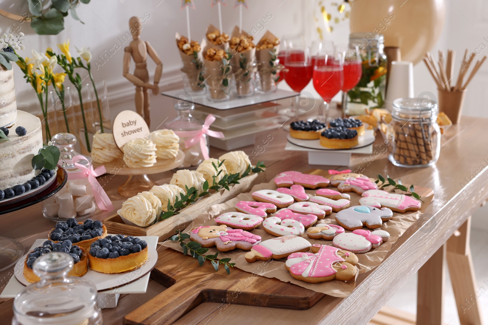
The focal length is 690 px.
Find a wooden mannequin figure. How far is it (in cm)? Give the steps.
Location: (141, 69)
Edges: (134, 16), (148, 125)
Size in the image = √((148 - 134)² + (125 - 16)²) = 110 px
Physical size ≈ 25.4 cm
Depth = focal length · physical size / size in the image = 690 · 25.4 / 110 = 159.3 cm
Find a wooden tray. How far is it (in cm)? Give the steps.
Location: (185, 213)
Edges: (108, 232), (264, 179)
Size in the image = √((264 - 108)² + (232 - 179)²) = 165 px
Physical size ≈ 29.3 cm
Depth = focal length · physical size / size in the image = 690 · 29.3 / 165 = 122.5 cm
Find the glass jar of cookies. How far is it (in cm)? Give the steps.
Location: (413, 133)
Edges: (412, 166), (414, 98)
Size in the image = √((414 - 412)² + (166 - 98)²) = 68 px
Physical size ≈ 14.9 cm
Depth = focal length · physical size / size in the image = 690 · 14.9 / 68 = 151.2 cm
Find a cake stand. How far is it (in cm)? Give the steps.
Location: (140, 173)
Edges: (94, 167), (182, 163)
Size in the image = √((182 - 94)² + (167 - 163)²) = 88 px
Physical size ≈ 17.5 cm
Depth = focal length · physical size / size in the image = 690 · 17.5 / 88 = 137.2 cm
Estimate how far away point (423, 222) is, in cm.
124.3
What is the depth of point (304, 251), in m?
1.125
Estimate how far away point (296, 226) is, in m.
1.182
